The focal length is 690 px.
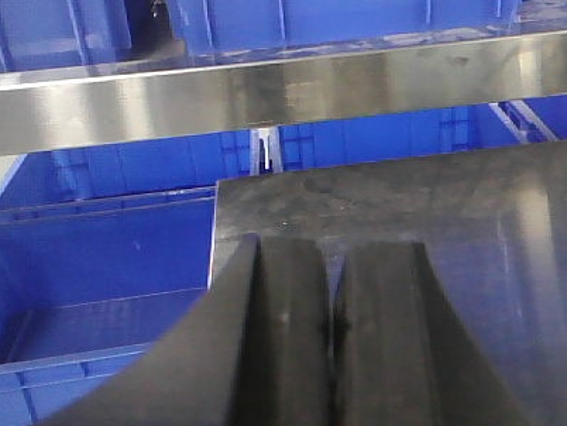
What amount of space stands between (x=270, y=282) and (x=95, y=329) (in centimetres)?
109.9

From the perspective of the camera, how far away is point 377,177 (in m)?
0.591

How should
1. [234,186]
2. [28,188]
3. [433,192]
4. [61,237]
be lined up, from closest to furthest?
[433,192] → [234,186] → [61,237] → [28,188]

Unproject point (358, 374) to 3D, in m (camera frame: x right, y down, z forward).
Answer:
(0.009, 0.019, 0.084)

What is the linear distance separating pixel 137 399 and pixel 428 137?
4.041 feet

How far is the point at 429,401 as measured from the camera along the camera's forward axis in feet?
0.256

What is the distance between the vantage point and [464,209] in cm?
53.7

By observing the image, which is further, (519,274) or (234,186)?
(234,186)

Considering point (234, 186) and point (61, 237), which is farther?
point (61, 237)

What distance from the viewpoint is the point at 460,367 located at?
86 mm

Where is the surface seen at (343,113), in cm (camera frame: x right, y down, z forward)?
(5.1, -8.5, 58.8)

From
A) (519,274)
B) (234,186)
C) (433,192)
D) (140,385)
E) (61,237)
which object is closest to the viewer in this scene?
(140,385)

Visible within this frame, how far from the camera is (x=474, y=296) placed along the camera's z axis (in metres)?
0.452

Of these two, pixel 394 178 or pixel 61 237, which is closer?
pixel 394 178

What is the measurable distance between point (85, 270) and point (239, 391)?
45.21 inches

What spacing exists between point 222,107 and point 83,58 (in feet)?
0.430

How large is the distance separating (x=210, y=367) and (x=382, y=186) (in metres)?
0.505

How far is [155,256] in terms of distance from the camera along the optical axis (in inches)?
46.12

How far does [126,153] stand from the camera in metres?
1.418

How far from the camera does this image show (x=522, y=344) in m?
0.413

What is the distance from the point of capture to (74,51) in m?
0.602

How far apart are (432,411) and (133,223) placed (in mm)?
1093

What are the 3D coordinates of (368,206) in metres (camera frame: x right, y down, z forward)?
(0.068, -0.005, 0.554)
